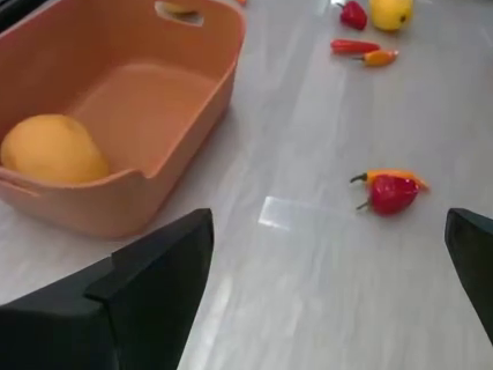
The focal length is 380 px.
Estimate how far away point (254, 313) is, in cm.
23.0
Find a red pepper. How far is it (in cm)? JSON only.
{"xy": [345, 46], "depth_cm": 40.8}
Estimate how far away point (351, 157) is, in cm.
31.8
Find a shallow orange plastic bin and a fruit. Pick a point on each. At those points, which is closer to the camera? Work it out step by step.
Shallow orange plastic bin: at (102, 63), depth: about 33.9 cm
Fruit: at (51, 152), depth: about 22.3 cm
Comparison: 22.3 < 33.9
Closer: fruit
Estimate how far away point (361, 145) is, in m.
0.328
